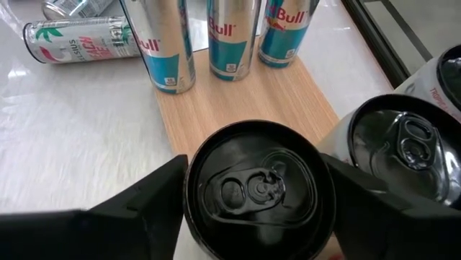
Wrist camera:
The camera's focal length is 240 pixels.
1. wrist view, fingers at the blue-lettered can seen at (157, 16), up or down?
Up
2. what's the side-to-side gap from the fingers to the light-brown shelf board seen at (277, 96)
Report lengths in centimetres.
5.0 cm to the right
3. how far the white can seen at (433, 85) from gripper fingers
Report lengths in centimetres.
10.3 cm
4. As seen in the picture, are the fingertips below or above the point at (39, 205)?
Above
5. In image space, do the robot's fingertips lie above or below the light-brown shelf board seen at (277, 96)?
Below
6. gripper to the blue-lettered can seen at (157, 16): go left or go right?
Left
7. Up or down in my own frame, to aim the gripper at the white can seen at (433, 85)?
Up
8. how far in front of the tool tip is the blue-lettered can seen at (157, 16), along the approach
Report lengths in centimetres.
11.2 cm
